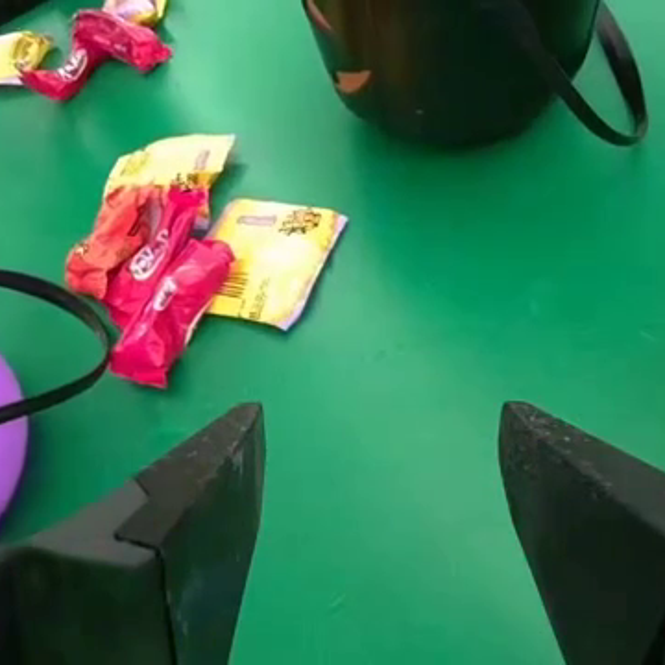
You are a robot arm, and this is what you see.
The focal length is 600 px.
Operator: In order to align with the red sweet at [156, 335], should the arm translate left or right?
Robot: left
Operator: In order to align with the yellow packet at [279, 237], should the arm translate left or right?
Robot: left
Operator: would 39 centimeters of forward travel leave the gripper short of the red sweet at [156, 335]
Robot: no
Operator: Ignoring left-right and up-down, how far ahead of the fingers along the gripper's pointing direction is the yellow packet at [279, 237] in cm?
Robot: It's 23.2 centimeters.
